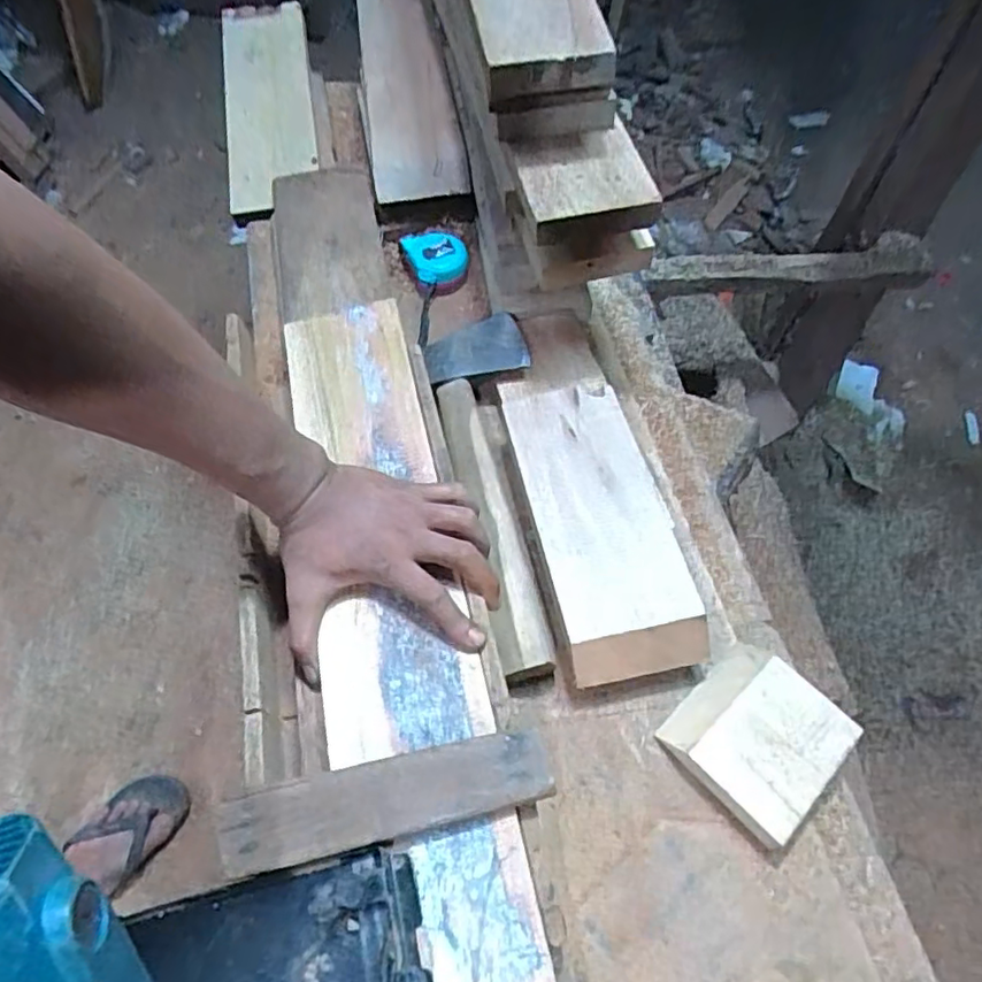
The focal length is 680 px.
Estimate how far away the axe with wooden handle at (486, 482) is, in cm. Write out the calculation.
Edges: (464, 325), (552, 671)
True size ≈ 31.6 cm
Size in the image = √((552 − 464)² + (671 − 325)²) = 357 px
Distance = focal length × true size ÷ size in the image = 680 × 31.6 ÷ 357 = 60.2 cm
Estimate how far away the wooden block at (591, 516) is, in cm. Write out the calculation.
Edges: (566, 387), (645, 676)
True size ≈ 25.4 cm
Size in the image = √((645 − 566)² + (676 − 387)²) = 300 px
Distance = focal length × true size ÷ size in the image = 680 × 25.4 ÷ 300 = 57.6 cm
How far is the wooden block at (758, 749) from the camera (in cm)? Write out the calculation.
Edges: (695, 686), (822, 795)
True size ≈ 12.2 cm
Size in the image = √((822 − 695)² + (795 − 686)²) = 167 px
Distance = focal length × true size ÷ size in the image = 680 × 12.2 ÷ 167 = 49.7 cm
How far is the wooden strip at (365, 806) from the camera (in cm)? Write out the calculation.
Edges: (217, 842), (546, 757)
True size ≈ 19.6 cm
Size in the image = √((546 − 217)² + (842 − 757)²) = 340 px
Distance = focal length × true size ÷ size in the image = 680 × 19.6 ÷ 340 = 39.2 cm
